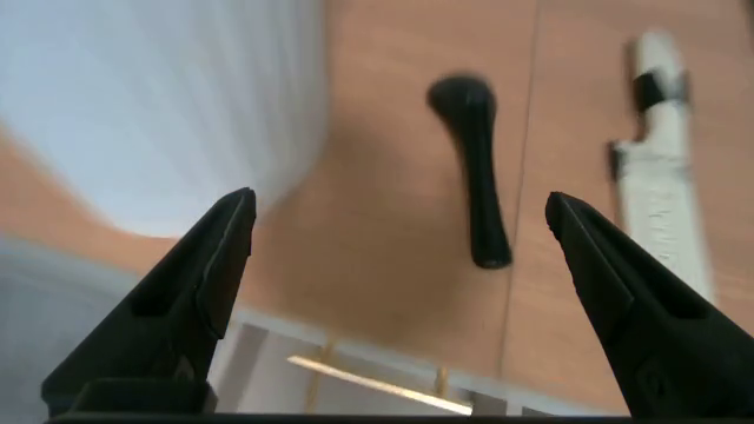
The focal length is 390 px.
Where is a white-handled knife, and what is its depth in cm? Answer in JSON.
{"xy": [666, 201], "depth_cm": 22.6}
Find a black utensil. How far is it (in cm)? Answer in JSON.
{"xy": [474, 165], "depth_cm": 22.3}
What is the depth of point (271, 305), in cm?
18.7
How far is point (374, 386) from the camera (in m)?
0.295
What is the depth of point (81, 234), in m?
0.201
